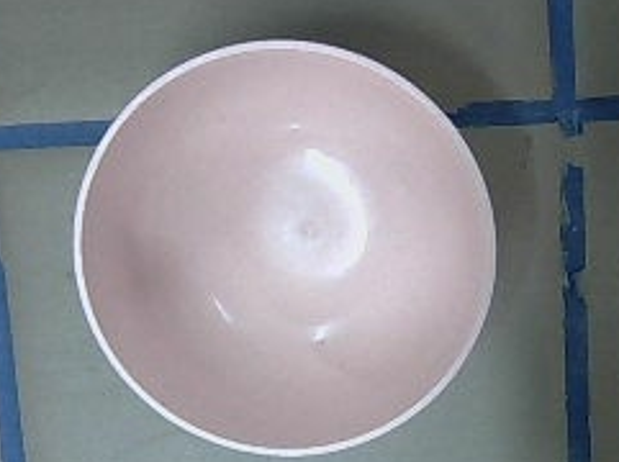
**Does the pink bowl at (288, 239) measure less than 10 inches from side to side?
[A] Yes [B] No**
A

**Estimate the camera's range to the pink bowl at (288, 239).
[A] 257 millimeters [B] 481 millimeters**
B

